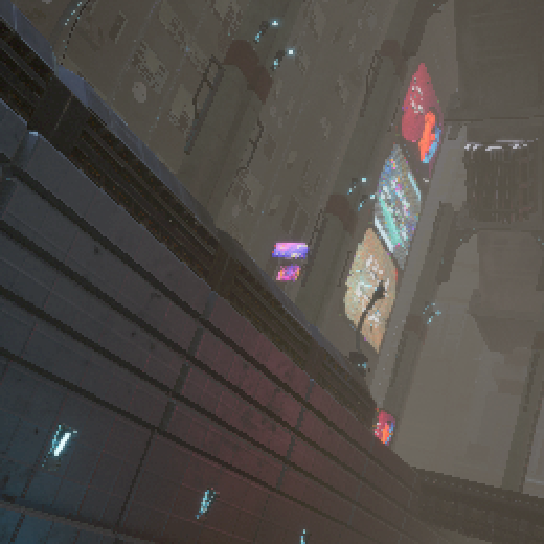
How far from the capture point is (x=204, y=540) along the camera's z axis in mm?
16827

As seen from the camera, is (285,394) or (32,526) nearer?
(32,526)

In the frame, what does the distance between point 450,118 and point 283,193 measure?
417 inches

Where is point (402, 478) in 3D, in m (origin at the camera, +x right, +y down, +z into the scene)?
(5.66, 8.99, 28.23)

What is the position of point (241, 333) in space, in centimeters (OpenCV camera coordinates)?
(-78, 167, 1724)

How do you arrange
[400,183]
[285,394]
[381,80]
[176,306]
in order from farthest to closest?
[400,183]
[381,80]
[285,394]
[176,306]

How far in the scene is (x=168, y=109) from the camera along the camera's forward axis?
30863 millimetres

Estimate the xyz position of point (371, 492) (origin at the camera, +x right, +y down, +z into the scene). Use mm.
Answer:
(3886, 8697, 25447)

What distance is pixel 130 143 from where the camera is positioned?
14.7 metres

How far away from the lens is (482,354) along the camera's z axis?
71.0 metres

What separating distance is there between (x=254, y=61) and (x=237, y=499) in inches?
589

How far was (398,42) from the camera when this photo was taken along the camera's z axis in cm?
3438

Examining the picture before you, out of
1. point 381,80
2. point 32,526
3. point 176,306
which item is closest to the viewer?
point 32,526

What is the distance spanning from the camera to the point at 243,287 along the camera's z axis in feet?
60.1

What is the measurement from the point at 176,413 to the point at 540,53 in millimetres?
29247

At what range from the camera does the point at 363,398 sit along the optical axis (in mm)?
25429

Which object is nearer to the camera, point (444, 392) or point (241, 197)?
point (241, 197)

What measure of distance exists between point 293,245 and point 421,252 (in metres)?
46.0

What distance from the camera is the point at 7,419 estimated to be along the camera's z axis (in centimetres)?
1168

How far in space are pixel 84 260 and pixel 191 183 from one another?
31.6 feet

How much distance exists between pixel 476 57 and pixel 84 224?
3025 centimetres

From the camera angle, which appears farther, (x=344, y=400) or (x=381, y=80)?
(x=381, y=80)

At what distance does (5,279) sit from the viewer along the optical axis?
11280 mm
